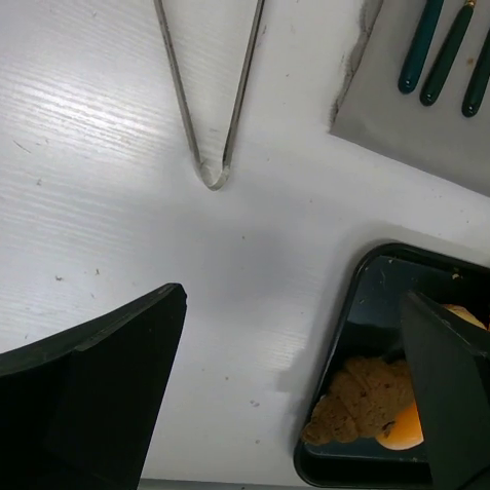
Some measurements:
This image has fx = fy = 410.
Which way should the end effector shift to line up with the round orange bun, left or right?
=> Right.
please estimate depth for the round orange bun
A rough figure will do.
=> 36cm.
